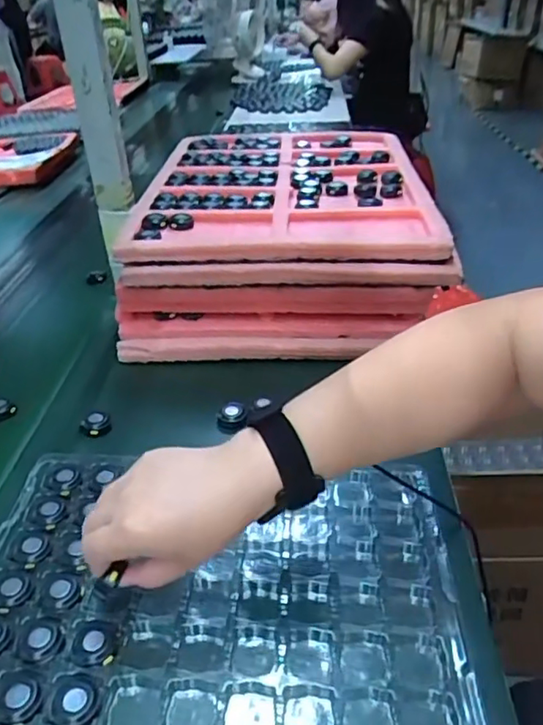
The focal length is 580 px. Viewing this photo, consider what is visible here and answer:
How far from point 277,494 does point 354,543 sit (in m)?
0.125

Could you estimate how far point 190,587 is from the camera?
1.450 ft

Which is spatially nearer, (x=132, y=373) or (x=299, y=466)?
(x=299, y=466)

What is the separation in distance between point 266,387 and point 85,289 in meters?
0.385

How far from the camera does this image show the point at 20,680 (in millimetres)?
374

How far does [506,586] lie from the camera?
37.62 inches

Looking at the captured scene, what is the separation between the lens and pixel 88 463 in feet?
1.757

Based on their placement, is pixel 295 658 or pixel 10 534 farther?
pixel 10 534

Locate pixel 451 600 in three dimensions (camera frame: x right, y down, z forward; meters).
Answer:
(0.131, 0.173, 0.422)

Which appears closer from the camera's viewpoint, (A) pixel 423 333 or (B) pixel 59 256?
(A) pixel 423 333

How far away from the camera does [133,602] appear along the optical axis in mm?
419

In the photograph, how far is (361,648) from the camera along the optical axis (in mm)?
399

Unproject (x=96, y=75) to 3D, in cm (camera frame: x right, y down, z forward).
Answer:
(-20.8, -34.1, 69.0)

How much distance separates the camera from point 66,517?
1.595ft

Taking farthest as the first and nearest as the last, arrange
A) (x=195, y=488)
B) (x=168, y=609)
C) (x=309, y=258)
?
(x=309, y=258), (x=168, y=609), (x=195, y=488)

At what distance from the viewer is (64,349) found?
83.3 centimetres

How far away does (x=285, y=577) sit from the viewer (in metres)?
0.440

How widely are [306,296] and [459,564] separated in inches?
13.10

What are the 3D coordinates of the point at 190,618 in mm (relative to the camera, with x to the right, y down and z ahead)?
(-57, 181, 410)

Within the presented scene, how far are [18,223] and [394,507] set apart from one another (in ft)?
4.007

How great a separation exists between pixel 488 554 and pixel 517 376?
2.058 ft

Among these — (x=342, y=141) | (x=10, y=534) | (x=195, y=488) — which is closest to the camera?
(x=195, y=488)

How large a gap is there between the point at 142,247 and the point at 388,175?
1.264 ft
